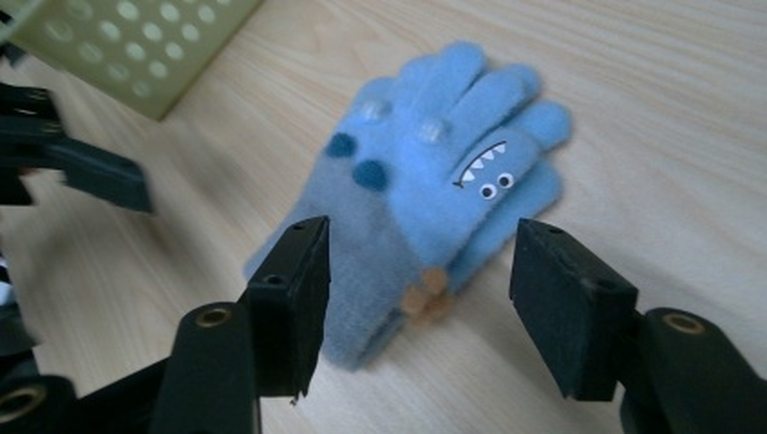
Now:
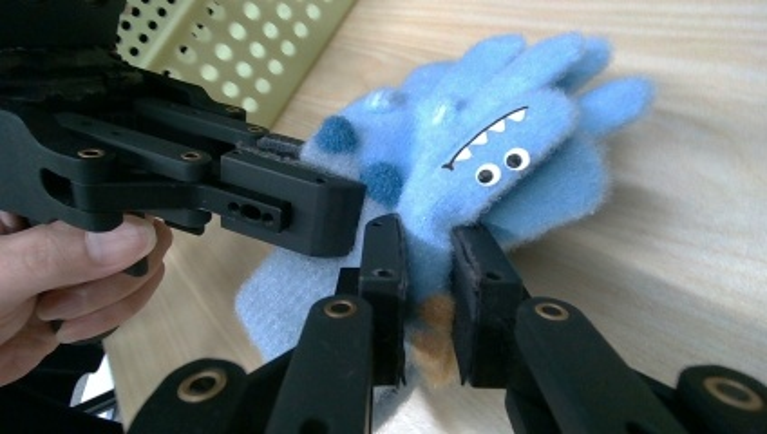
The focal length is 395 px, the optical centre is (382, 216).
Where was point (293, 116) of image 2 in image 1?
[236, 53]
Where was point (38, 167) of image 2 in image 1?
out of view
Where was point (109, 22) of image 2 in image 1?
moved
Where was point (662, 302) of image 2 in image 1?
hidden
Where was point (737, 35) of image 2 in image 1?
[628, 70]
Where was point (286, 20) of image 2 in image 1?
out of view
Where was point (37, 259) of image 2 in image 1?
out of view
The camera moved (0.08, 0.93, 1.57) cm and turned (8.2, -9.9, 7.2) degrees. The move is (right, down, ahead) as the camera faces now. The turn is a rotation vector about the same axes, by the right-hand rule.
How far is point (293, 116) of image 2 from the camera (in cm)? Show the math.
Same point in image 1: (236, 53)
Lens distortion: small
Corrected for the turn = (236, 53) rotated by (-8.2, 9.9, -7.2) degrees = (300, 135)
Shift in y = 135 - 116 = 19 px
Pixels from centre = 135 - 216 = -81 px
Depth = (focal length × move down - pixels from centre × move ahead) / shift = (395 × 0.93 - (-81) × 1.57) / 19 = (367.35 - (-127.17)) / 19 = 494.52 / 19 = 26.0 cm
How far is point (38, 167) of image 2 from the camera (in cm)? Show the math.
Same point in image 1: out of view, so can't triangulate
Depth ≈ 10.0 cm
